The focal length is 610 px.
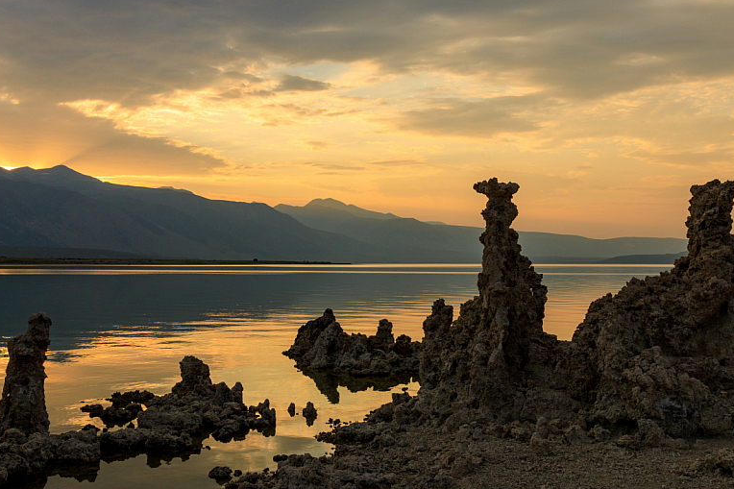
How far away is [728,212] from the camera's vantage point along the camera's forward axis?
61.7 feet

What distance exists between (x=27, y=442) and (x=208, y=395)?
722cm

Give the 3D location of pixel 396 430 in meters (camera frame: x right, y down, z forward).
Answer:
(0.91, 5.81, 18.97)

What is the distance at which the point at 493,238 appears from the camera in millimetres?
20469

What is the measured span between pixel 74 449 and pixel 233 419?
5165 millimetres

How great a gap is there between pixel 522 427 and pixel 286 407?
10.5m

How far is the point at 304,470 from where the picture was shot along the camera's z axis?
572 inches

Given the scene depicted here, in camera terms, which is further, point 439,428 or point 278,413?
point 278,413

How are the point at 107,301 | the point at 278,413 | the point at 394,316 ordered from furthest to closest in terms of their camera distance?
the point at 107,301 > the point at 394,316 > the point at 278,413

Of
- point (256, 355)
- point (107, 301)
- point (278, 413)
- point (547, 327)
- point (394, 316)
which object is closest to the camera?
point (278, 413)

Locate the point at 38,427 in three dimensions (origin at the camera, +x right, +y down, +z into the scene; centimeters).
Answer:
(-975, 544, 1826)

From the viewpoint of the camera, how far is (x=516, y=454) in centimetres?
1507

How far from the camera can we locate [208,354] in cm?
3441

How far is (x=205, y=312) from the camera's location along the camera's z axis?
58.0m

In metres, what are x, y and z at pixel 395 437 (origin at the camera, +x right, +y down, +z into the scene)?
(0.84, 5.71, 18.00)

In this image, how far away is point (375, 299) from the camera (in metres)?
73.2

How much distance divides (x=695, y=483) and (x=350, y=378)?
20.2 meters

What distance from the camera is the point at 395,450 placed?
55.1ft

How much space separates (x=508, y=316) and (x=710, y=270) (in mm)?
6217

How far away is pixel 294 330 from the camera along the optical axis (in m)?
45.9

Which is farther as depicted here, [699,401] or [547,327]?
[547,327]

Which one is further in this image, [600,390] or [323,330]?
[323,330]

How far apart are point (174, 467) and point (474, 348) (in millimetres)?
9547
